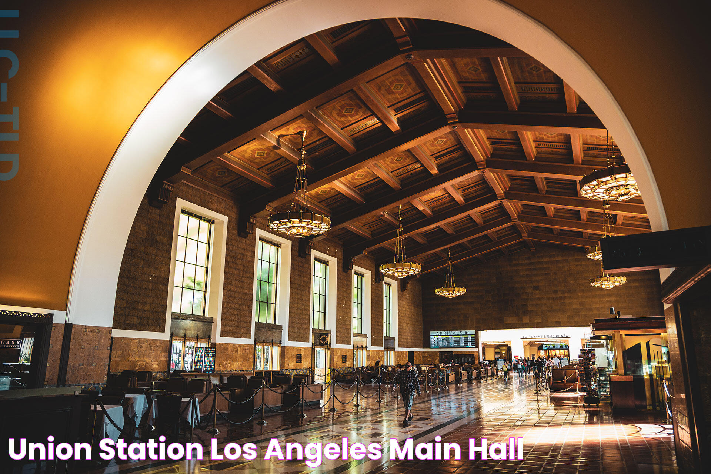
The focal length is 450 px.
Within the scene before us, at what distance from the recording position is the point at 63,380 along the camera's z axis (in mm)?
6078

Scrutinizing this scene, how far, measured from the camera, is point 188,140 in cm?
1075

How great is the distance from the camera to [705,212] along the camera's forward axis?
11.4 ft

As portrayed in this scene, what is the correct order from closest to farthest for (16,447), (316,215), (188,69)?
(16,447) → (188,69) → (316,215)

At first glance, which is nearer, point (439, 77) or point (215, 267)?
point (439, 77)

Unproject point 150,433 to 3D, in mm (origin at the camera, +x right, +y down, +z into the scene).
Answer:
(-3089, 2961, 6828)

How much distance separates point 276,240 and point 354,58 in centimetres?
812

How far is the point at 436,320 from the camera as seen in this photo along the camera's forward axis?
27.3 metres

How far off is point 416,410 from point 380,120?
7.02m

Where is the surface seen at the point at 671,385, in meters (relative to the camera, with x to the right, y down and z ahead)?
(3.65, 1.71, 5.22)

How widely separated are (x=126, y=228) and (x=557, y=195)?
48.4 feet

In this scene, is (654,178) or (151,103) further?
(151,103)

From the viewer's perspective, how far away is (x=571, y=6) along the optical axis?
12.7 feet

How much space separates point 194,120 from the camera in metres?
10.1

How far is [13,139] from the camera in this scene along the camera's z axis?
4.90m

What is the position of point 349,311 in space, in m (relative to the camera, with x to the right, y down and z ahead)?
(-0.27, 3.27, 19.83)

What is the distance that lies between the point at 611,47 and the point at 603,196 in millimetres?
6983

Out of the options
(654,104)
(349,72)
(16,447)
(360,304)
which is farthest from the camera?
(360,304)

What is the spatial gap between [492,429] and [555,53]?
19.7ft

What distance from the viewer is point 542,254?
25312 millimetres

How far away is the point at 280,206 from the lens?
15.7 m

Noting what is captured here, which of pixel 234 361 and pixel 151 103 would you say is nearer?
pixel 151 103

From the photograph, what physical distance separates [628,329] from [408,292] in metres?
16.2
